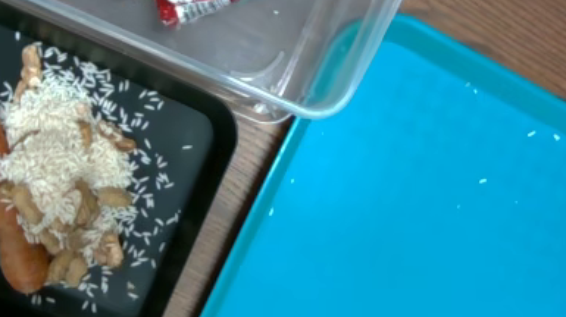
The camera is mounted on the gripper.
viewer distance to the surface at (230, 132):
31.0 centimetres.
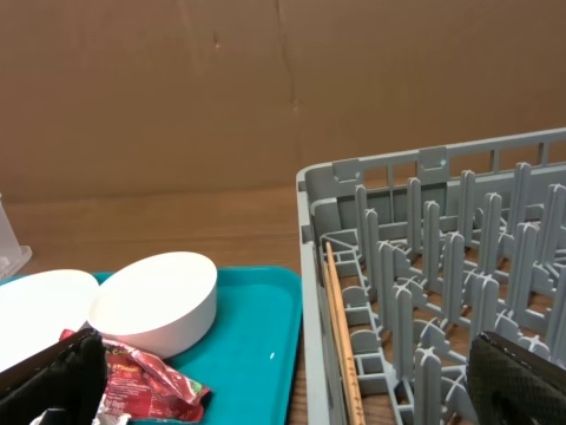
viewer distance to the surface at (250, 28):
54.6 centimetres.
